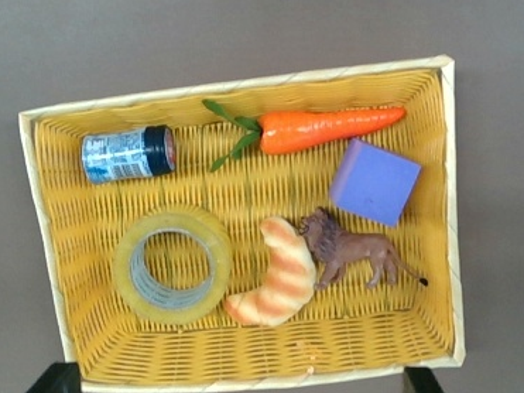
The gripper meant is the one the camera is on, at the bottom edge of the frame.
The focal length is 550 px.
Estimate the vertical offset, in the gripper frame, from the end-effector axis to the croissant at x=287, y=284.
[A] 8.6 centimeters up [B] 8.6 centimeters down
[B] 8.6 centimeters down
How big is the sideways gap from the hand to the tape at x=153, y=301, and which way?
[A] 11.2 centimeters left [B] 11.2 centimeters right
[A] 11.2 centimeters left
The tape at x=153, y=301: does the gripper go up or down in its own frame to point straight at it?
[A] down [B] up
[A] down
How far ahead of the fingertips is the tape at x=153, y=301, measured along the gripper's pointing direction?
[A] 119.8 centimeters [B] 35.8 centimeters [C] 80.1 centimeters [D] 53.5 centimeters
[B] 35.8 centimeters
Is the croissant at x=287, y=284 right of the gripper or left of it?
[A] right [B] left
[A] right
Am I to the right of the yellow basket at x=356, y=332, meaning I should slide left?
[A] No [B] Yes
[A] No
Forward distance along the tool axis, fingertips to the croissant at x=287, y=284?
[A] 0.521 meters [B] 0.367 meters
[B] 0.367 meters
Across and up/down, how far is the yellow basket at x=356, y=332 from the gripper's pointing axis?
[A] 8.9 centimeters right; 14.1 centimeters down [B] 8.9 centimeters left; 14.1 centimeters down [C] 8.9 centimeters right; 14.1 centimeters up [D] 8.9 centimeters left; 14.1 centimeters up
[A] 8.9 centimeters right; 14.1 centimeters down
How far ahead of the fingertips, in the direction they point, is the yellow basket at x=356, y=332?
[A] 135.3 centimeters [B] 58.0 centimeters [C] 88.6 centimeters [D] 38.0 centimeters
[D] 38.0 centimeters
